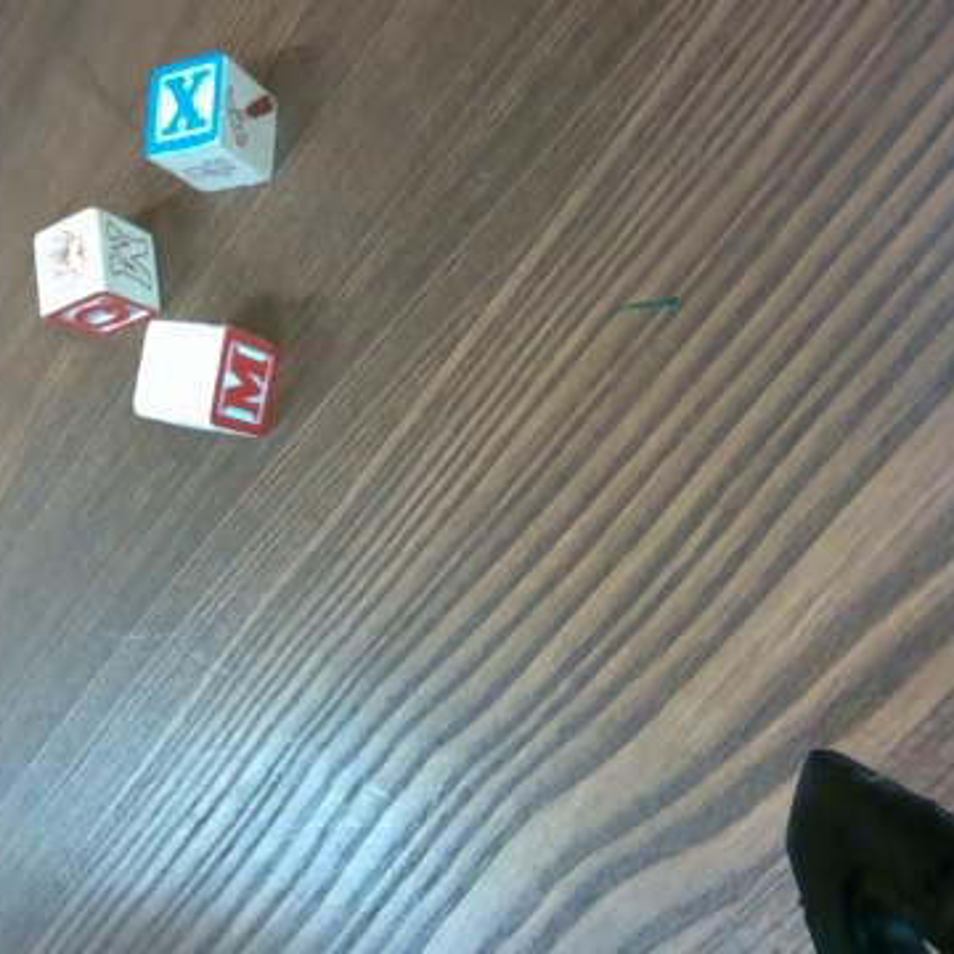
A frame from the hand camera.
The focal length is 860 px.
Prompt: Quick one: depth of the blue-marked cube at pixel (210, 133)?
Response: ~260 millimetres

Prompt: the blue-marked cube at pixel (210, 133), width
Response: ~40 millimetres

